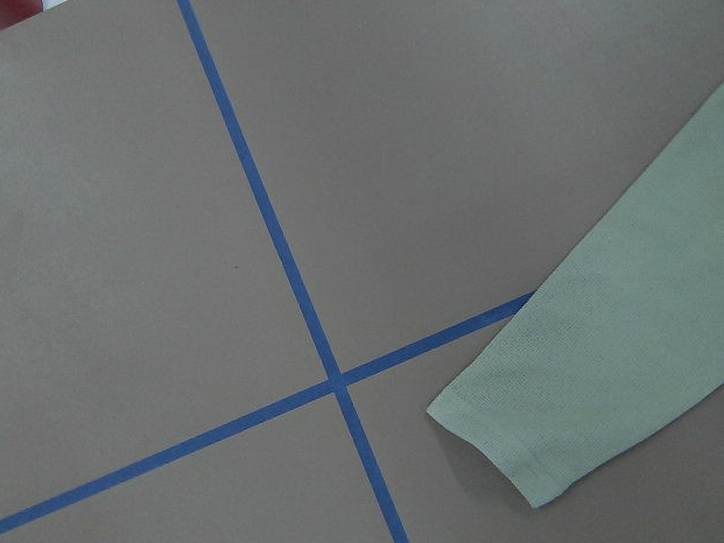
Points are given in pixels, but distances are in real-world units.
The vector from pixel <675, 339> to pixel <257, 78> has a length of 37.6 cm.
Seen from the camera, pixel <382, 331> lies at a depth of 40.4 cm.
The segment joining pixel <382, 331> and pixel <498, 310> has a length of 8.6 cm.
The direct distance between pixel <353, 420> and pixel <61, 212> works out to 28.9 cm.
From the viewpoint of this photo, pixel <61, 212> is 44.0 cm away.
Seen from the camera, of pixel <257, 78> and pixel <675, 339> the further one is pixel <257, 78>.
